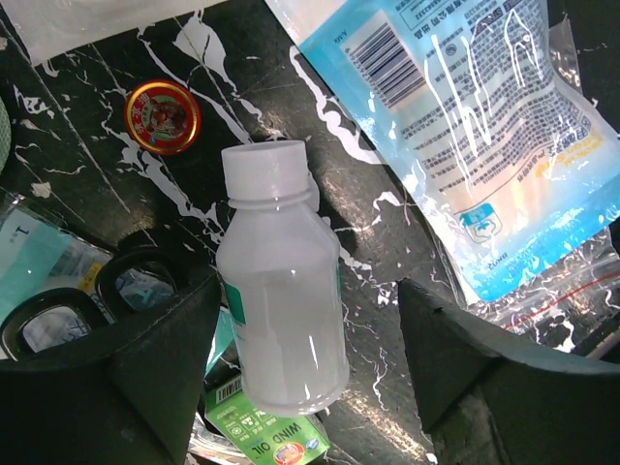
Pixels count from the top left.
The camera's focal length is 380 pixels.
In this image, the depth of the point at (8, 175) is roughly 135mm.
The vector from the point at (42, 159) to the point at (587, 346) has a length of 298mm.
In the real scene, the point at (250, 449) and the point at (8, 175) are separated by 154mm, point to point.
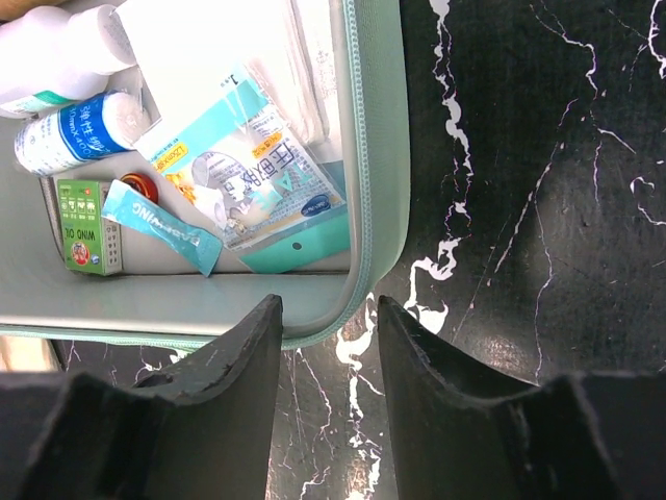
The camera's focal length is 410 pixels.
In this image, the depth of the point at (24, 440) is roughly 31mm.
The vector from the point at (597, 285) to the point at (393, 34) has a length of 141mm.
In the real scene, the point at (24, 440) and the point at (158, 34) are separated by 197mm, point to point.
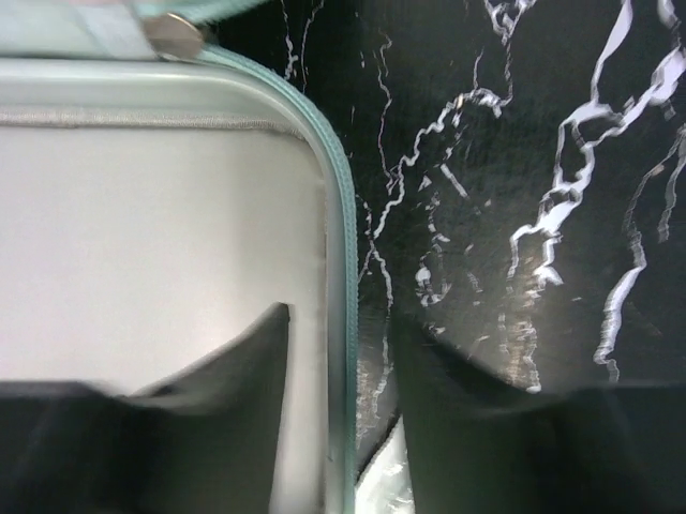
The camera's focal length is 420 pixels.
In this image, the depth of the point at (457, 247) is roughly 191mm.
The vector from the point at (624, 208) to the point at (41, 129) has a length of 254mm.
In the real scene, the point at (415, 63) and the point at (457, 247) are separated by 81mm, point to point.
